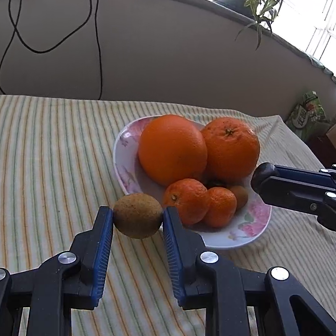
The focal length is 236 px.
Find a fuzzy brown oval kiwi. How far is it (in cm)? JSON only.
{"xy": [138, 215], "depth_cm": 11.3}
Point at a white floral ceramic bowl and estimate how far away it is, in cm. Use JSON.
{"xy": [122, 163], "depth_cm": 20.9}
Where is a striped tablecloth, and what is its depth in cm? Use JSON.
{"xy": [9, 143], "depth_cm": 22.2}
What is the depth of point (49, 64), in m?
0.446
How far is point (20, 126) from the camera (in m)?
0.245
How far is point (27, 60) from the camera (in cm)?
42.2
